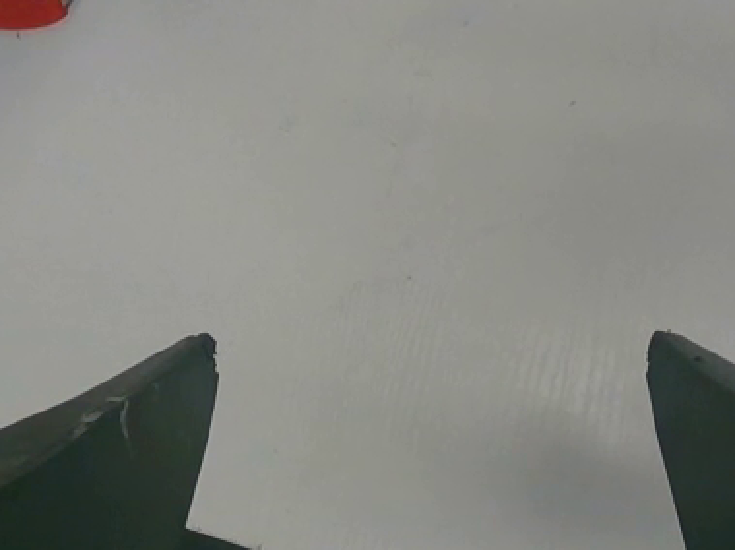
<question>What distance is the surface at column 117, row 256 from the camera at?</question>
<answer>46.4 centimeters</answer>
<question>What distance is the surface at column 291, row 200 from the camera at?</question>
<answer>42.8 centimeters</answer>
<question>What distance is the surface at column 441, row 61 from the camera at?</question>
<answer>41.0 centimeters</answer>
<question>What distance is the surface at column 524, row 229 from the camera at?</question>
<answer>37.5 centimeters</answer>
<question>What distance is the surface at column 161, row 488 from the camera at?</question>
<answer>12.3 centimeters</answer>
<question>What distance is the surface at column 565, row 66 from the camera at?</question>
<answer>38.4 centimeters</answer>
